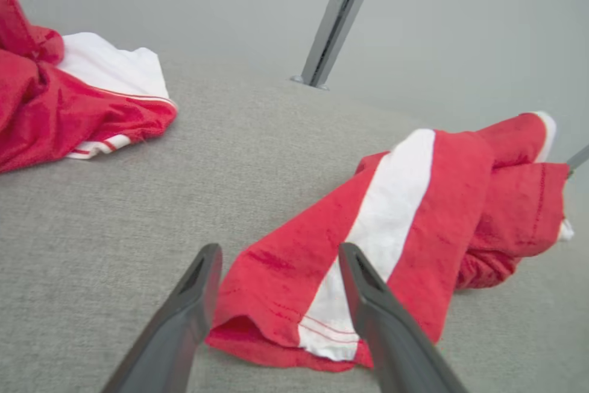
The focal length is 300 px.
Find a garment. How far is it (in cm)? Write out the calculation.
Pixel: (424, 207)
Edge pixels: (343, 184), (445, 315)
Size in pixels = sqrt((445 - 343)**2 + (315 - 184)**2) = 166 px
Actual size ~ 9.5 cm
Distance from the camera = focal length * actual size / size in pixels = 300 * 9.5 / 166 = 17.2 cm
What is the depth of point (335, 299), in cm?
16.2
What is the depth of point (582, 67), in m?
0.751
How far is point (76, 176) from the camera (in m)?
0.192
